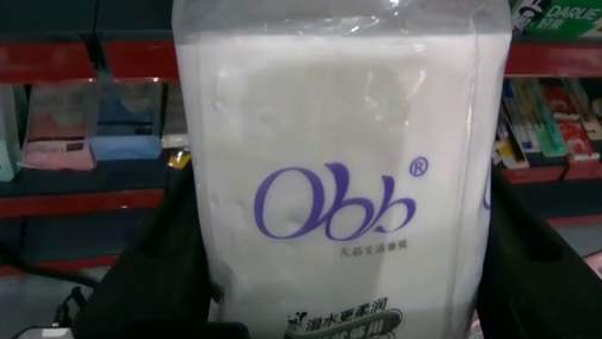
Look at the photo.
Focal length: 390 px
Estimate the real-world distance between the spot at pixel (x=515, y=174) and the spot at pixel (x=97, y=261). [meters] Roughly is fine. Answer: Around 1.04 m, point to point.
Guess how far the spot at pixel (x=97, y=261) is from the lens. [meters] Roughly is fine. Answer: The depth is 1.01 m.
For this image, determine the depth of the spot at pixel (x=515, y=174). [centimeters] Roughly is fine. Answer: I'd estimate 83 cm.
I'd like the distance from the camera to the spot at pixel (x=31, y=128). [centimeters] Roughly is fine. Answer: Depth: 68 cm.
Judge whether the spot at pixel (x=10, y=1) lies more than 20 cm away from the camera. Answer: Yes
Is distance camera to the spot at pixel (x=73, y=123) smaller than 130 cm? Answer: Yes
